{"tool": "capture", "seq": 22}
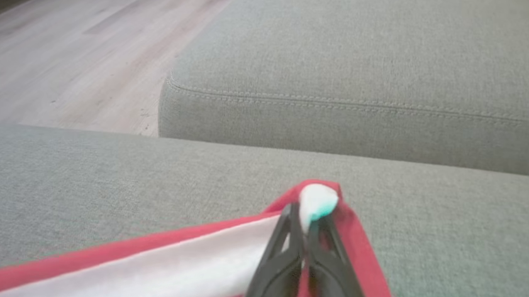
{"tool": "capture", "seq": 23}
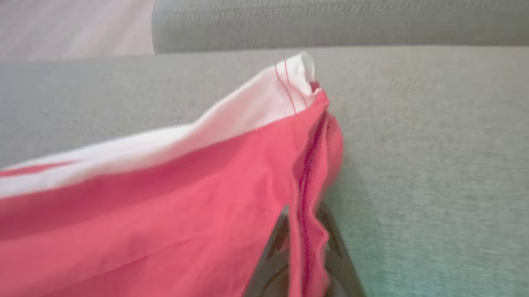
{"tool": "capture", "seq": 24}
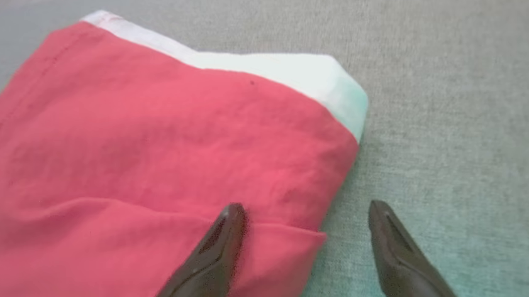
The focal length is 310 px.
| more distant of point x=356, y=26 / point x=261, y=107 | point x=356, y=26 |
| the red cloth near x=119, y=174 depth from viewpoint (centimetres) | 12.1 |
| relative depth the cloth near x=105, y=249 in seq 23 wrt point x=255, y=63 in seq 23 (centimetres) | -8.1 |
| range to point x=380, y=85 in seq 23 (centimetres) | 18.7 |
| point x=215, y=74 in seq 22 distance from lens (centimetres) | 37.8 |
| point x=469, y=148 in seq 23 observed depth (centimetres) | 14.2 |
